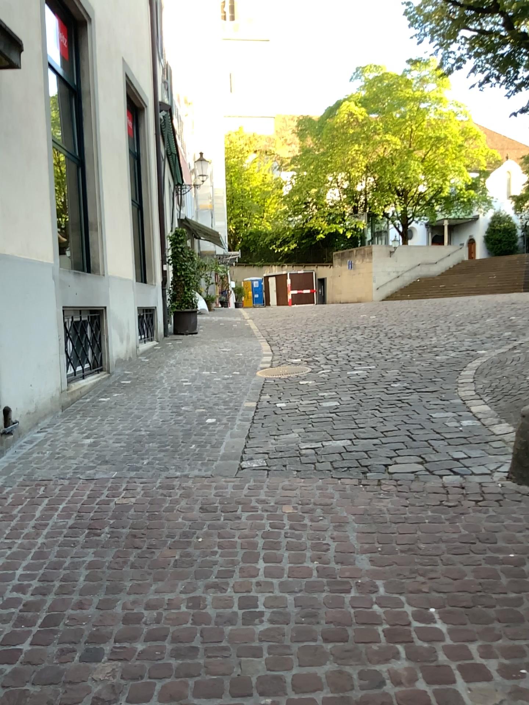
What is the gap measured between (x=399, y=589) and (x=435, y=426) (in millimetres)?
2322

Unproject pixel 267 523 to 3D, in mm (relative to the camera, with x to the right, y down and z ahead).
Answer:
(21, 943, 3082)

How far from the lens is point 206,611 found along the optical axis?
7.58ft

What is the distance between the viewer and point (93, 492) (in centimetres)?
356

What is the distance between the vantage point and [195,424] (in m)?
4.92

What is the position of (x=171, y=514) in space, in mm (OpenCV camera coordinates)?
(-511, 941, 3227)

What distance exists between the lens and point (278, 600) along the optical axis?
7.75 ft

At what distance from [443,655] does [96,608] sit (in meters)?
1.34

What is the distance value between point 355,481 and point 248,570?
122 centimetres

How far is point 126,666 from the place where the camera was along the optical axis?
6.61 ft

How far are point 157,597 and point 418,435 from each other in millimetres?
2609

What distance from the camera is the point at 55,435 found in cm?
464

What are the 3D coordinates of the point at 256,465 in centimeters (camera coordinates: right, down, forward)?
(-5, 84, 405)

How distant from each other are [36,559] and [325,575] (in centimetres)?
138

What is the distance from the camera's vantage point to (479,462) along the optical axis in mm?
3939

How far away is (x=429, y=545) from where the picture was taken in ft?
9.07

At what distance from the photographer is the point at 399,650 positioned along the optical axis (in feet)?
6.68
